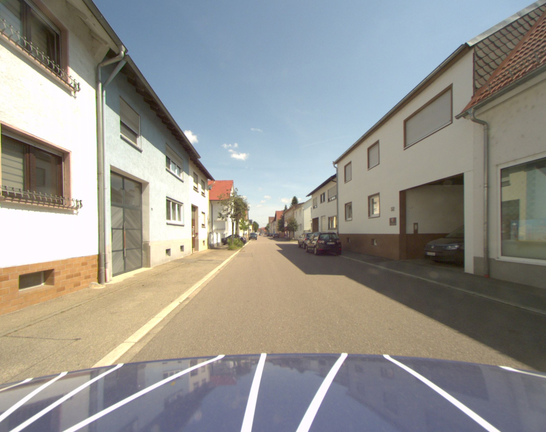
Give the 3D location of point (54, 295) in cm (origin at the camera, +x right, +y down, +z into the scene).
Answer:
(-488, 176, 500)

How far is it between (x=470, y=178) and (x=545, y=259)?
10.1ft

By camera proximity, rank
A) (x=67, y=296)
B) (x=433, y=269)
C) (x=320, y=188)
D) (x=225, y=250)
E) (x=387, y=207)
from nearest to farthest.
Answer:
(x=67, y=296) → (x=433, y=269) → (x=387, y=207) → (x=225, y=250) → (x=320, y=188)

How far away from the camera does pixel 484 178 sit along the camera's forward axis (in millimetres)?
7663

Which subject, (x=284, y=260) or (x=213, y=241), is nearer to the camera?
(x=284, y=260)

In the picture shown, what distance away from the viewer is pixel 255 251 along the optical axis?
70.3 feet

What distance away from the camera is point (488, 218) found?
7331 mm

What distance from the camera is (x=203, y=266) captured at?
1155cm

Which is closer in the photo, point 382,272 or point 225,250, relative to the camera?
point 382,272

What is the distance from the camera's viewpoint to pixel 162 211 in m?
11.2

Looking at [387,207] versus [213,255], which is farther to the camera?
[213,255]

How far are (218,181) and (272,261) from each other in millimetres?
27564

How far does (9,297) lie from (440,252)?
12.4 meters

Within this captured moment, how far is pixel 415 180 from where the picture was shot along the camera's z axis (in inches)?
427

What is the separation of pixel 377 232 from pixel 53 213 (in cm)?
1413

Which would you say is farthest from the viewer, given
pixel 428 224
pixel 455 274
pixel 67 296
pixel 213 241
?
pixel 213 241

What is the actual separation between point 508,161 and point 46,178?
12.7 m

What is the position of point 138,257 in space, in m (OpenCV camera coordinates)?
(-5.51, 1.70, 9.42)

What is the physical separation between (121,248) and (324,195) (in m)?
21.9

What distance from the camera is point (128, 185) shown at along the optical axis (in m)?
9.95

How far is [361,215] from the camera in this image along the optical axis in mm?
16129

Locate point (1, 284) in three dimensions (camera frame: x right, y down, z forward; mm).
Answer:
(-4815, 1208, 3940)

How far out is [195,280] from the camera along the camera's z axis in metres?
8.26
